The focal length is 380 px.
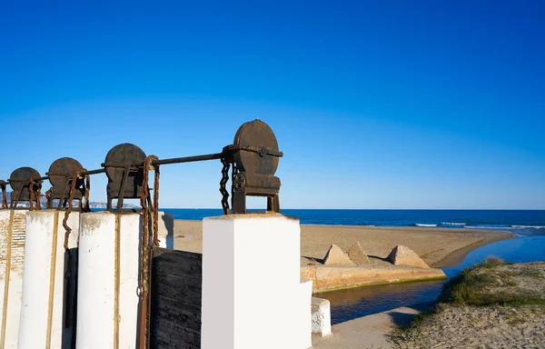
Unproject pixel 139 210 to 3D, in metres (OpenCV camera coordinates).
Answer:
(-1.47, 0.40, 4.21)

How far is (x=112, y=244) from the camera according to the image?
12.5 ft

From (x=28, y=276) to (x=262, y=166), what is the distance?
4019 millimetres

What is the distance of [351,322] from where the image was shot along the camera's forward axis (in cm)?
1105

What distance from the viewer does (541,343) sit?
350 inches

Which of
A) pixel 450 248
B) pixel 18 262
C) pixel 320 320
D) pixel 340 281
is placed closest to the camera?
pixel 18 262

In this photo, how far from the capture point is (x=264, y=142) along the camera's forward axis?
292cm

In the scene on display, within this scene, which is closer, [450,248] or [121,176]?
[121,176]

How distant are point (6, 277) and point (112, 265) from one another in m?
3.49

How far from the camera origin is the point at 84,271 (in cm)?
388

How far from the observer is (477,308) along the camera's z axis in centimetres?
1187

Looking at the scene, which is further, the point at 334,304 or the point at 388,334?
the point at 334,304

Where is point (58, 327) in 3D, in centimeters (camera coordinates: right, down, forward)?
(-268, 192, 479)

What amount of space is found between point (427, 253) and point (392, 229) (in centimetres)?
2621

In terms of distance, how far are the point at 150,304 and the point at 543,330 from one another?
1042 cm

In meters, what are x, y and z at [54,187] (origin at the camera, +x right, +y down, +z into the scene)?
(-3.28, 0.20, 5.77)

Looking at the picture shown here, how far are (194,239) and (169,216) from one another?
31672 millimetres

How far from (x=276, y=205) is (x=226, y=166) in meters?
0.51

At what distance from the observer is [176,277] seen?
3438 mm

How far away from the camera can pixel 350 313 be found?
14273 mm

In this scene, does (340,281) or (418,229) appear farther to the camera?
(418,229)

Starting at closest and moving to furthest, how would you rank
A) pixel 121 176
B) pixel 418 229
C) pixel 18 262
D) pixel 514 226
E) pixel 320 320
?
1. pixel 121 176
2. pixel 18 262
3. pixel 320 320
4. pixel 418 229
5. pixel 514 226

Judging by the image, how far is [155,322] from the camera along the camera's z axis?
11.9 feet
